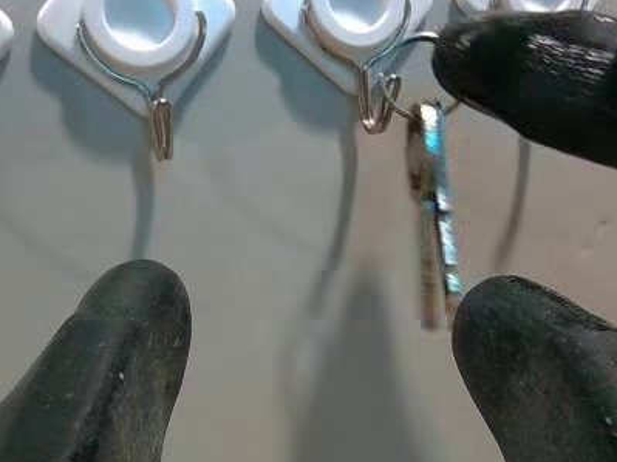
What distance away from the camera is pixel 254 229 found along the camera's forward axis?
18.7cm

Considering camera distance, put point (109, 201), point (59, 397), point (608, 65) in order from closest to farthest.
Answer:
point (59, 397) → point (608, 65) → point (109, 201)

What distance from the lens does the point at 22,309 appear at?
0.166 meters

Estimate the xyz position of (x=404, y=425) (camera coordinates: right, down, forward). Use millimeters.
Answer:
(31, 64, 205)

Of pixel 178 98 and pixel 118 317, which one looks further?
pixel 178 98

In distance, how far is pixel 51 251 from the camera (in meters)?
0.168

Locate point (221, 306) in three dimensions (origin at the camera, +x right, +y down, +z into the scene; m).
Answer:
(-0.026, 0.022, 0.185)

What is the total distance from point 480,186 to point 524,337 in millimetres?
135

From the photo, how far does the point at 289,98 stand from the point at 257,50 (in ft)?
0.055

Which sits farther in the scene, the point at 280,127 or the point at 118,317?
the point at 280,127

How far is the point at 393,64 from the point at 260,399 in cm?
11.1

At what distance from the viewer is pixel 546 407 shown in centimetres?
7.7

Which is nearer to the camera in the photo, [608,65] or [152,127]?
[608,65]

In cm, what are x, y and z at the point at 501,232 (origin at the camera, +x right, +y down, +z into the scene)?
(6.5, 0.1, 21.4)

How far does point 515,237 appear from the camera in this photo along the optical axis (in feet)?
0.710

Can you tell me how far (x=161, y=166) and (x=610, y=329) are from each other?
0.426 ft

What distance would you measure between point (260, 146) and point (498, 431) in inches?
4.51

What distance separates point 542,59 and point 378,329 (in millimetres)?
105

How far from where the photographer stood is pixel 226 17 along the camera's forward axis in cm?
17.7

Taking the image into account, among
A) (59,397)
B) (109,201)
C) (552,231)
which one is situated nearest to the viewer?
(59,397)

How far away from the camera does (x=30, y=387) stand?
6.4 centimetres

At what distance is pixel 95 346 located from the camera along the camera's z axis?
0.069 m

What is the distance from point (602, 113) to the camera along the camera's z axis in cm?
12.0
